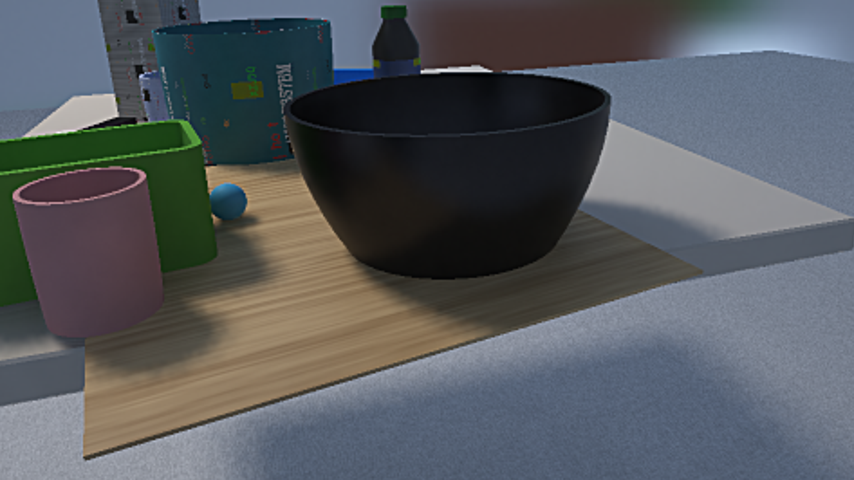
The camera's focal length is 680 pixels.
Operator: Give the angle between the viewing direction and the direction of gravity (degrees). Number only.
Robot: 67
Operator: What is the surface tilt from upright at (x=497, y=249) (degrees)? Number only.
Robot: 26
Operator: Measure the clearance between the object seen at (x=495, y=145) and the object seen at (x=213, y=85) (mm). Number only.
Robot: 158
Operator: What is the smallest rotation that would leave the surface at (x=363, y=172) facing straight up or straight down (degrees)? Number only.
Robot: 80
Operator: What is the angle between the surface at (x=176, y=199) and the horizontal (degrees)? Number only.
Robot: 90
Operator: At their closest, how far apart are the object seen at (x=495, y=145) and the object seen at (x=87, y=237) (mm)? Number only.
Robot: 87
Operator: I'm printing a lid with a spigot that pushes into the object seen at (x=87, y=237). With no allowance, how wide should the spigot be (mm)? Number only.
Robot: 61
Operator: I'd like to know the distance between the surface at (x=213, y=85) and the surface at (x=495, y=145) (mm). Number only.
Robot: 398
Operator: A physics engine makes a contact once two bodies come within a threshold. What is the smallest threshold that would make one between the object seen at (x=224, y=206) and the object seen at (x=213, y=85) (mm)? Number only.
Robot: 144
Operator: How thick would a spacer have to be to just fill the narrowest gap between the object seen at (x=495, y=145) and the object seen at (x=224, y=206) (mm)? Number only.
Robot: 74
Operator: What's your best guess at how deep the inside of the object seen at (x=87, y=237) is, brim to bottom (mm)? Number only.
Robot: 70
